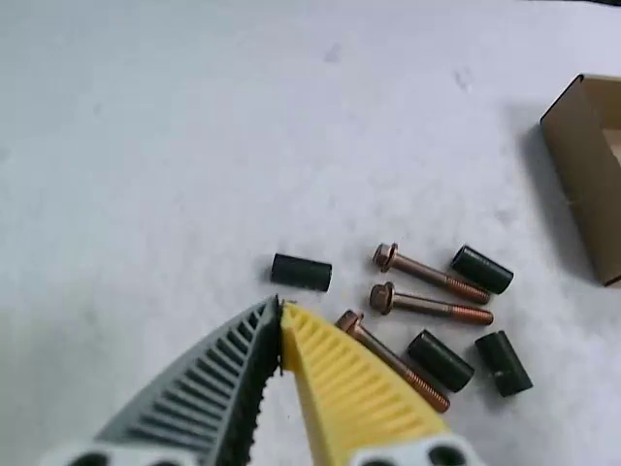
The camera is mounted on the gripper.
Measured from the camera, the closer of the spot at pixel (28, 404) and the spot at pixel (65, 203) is the spot at pixel (28, 404).
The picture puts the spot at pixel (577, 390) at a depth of 23.7 centimeters.
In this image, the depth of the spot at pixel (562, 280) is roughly 26.2 centimeters.
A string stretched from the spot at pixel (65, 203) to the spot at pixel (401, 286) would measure 18.8 centimeters.
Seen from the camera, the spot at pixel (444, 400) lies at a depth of 21.8 centimeters.
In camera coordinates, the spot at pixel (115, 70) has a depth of 27.5 centimeters.
